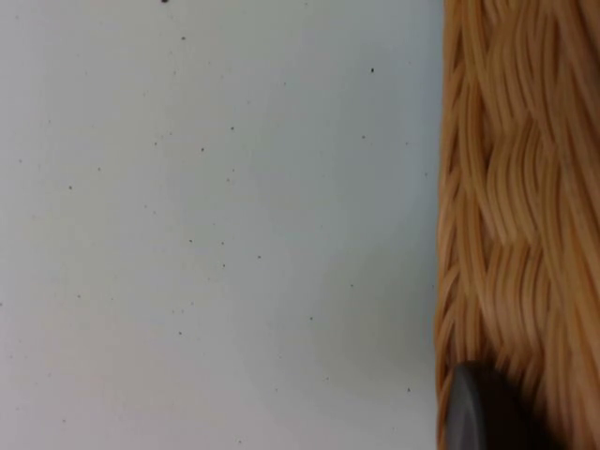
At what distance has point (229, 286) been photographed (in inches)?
8.22

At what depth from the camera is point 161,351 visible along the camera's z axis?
0.195 m

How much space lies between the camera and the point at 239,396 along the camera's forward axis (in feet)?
0.682

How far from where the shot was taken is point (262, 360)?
8.39 inches

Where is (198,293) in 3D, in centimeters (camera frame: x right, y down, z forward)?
(-3.7, 2.1, 20.3)

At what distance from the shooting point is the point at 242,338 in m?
0.210

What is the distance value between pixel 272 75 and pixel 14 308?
0.396ft

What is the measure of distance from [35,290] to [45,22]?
8.5 centimetres

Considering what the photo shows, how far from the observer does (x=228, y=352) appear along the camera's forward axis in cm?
20.7

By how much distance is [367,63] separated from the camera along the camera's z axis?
0.239 metres

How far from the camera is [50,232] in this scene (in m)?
0.180

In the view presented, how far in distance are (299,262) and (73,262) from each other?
81mm

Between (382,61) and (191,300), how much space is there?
126 mm

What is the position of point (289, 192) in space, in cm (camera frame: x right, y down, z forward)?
(-0.6, -1.6, 22.1)

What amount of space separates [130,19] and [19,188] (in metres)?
0.069

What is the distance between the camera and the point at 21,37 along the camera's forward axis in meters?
0.181

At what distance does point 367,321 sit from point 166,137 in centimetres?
10.5

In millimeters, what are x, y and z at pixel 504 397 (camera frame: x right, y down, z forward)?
(34, 27, 98)
